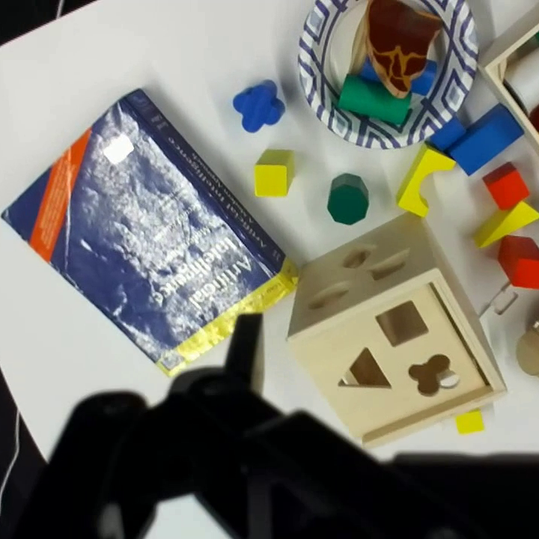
For the green block @ x=348, y=198, is its width over 9.1 cm? Return a boolean. False
depth of the green block @ x=348, y=198
Give it in cm. Tell me briefly. About 51.5 cm.
